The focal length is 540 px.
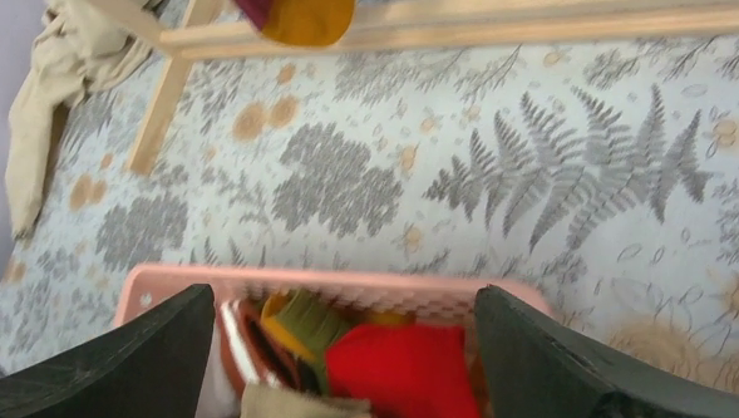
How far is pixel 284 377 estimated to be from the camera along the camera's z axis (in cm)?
32.6

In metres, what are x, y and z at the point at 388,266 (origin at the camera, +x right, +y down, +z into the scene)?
(0.012, 0.038, 0.360)

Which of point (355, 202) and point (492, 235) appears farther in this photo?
point (355, 202)

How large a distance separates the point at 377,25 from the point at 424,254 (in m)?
0.167

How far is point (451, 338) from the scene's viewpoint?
9.02 inches

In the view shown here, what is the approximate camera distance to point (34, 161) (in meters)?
0.671

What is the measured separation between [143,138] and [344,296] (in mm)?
353

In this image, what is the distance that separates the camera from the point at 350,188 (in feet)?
1.310

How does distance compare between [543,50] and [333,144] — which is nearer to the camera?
[543,50]

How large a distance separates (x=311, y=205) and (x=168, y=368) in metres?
0.307

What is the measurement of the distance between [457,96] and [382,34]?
75mm

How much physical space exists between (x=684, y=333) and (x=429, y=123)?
7.89 inches

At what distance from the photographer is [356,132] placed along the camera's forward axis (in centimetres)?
41.4

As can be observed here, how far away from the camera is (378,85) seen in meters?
0.417

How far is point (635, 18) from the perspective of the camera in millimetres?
307

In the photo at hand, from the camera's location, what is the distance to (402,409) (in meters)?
0.247

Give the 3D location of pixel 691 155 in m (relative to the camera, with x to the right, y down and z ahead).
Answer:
(0.164, -0.027, 0.282)

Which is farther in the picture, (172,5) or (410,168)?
(172,5)

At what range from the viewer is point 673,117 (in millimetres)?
293

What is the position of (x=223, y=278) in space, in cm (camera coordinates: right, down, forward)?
(-8.9, 4.2, 32.8)

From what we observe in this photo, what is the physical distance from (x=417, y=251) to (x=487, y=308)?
212 millimetres

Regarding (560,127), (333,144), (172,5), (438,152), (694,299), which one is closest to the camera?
(694,299)

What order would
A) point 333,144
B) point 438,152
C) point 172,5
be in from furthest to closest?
point 172,5 → point 333,144 → point 438,152
